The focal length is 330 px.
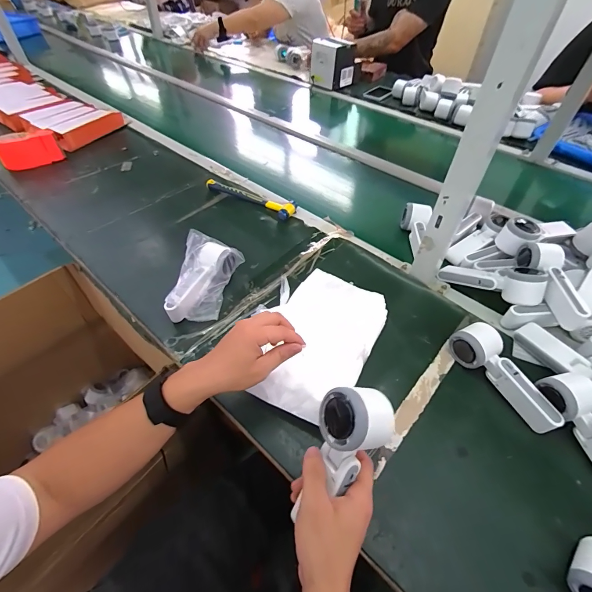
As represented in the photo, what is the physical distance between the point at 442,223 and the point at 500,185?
70.1cm

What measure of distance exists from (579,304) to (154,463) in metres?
0.838

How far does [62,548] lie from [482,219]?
1.041 metres

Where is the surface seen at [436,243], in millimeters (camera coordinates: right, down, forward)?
(236, -88, 554)

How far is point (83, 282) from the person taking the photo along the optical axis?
0.800m

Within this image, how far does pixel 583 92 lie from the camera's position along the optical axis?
85.1 centimetres

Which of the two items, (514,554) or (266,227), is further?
(266,227)

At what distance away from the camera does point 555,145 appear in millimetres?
955

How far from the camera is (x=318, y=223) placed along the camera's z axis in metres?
0.742

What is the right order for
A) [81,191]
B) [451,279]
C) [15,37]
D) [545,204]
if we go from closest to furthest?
[451,279] < [81,191] < [545,204] < [15,37]

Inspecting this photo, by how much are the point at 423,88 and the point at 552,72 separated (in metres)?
0.511

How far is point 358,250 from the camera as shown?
660 mm

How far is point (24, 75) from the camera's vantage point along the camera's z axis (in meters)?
1.171

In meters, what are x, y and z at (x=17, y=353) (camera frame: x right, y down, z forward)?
(-0.681, 0.141, 0.804)

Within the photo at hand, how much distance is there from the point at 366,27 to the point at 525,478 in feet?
5.847

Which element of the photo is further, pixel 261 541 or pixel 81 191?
pixel 81 191

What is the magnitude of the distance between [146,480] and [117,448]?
1.388 feet

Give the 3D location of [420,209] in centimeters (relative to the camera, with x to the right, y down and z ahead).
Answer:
(26.7, -18.6, 70.9)

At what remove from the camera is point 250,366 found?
373 mm

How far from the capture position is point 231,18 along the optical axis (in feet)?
4.937

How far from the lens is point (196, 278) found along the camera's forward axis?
572 mm

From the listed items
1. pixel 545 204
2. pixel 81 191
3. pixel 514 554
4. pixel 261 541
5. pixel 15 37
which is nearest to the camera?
pixel 514 554

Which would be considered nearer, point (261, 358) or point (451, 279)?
point (261, 358)
